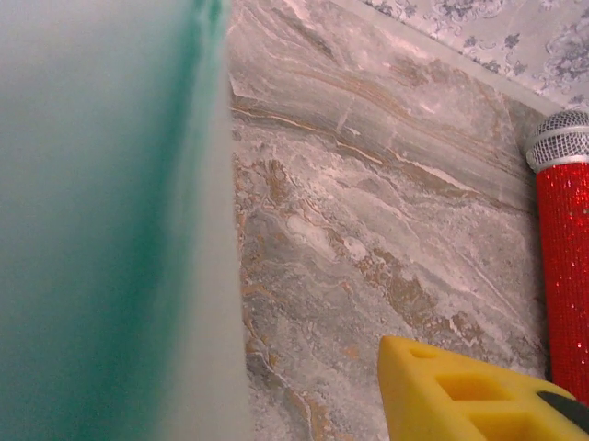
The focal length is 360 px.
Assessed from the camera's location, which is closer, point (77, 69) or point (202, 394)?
point (202, 394)

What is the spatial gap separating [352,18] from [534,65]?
0.562 feet

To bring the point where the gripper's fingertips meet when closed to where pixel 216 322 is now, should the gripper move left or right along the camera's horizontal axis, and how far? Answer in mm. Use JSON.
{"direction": "left", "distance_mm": 46}

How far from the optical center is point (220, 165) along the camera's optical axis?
0.234 m

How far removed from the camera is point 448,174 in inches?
10.73

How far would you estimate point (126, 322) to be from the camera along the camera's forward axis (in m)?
0.185

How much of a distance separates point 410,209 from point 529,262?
0.329 ft

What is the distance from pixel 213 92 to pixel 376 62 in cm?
13.5

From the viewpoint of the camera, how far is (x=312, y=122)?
0.260 metres

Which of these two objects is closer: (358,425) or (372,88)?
(358,425)

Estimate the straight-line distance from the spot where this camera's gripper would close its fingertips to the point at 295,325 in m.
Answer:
0.125

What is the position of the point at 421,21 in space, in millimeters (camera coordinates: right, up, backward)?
(115, 182, -324)

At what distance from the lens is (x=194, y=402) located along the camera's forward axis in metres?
0.075

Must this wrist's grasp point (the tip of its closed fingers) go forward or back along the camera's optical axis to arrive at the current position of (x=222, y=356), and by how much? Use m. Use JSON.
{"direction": "forward", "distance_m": 0.107}

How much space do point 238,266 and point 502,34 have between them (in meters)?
0.300

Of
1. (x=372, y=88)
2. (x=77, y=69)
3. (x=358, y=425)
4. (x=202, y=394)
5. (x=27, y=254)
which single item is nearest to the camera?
(x=202, y=394)

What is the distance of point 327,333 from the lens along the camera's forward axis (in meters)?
0.218

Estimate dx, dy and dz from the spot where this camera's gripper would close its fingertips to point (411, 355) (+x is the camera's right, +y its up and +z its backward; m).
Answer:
(0.025, 0.006, 0.014)

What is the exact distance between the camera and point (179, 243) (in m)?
0.207

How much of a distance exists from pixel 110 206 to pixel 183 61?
118mm

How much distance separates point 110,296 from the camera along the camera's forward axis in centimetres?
18.7

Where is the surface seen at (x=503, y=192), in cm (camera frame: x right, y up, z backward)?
(16.3, 2.2, -27.9)

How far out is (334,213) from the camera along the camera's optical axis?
242mm

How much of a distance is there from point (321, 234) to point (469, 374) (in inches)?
6.58

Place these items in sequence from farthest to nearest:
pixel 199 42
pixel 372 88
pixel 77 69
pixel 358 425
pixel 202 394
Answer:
pixel 372 88, pixel 199 42, pixel 77 69, pixel 358 425, pixel 202 394

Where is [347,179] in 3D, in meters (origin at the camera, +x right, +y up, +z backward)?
(0.036, 0.029, -0.252)

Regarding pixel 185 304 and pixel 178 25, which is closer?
pixel 185 304
